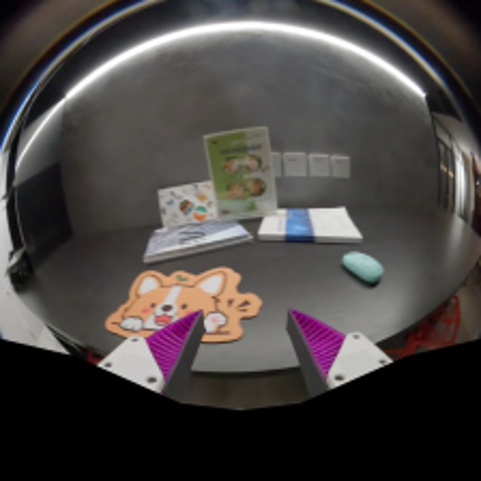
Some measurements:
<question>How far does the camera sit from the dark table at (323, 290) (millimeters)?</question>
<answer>Approximately 311 millimeters</answer>
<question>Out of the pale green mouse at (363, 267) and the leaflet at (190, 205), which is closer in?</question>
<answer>The pale green mouse</answer>
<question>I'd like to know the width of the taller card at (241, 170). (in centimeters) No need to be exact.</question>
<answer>Approximately 21 centimeters</answer>
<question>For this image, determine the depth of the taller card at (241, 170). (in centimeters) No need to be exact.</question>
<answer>Approximately 59 centimeters</answer>
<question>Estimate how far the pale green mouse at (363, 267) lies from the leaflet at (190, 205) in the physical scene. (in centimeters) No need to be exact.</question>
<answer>Approximately 60 centimeters</answer>
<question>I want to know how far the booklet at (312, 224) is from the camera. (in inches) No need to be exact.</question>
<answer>Approximately 21 inches</answer>
